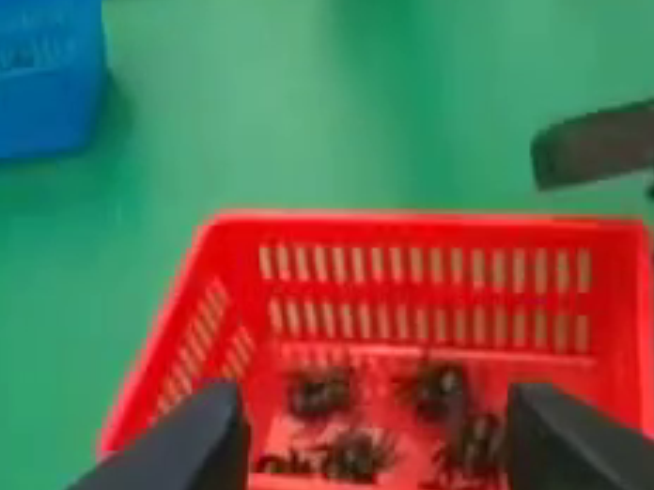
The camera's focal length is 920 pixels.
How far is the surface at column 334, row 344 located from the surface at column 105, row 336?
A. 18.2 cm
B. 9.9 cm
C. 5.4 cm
B

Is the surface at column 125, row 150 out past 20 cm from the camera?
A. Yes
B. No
A

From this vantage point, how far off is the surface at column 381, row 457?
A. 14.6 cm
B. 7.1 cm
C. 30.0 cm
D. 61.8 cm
C

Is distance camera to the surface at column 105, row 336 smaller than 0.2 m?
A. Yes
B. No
B

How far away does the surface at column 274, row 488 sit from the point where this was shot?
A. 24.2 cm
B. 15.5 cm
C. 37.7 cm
A

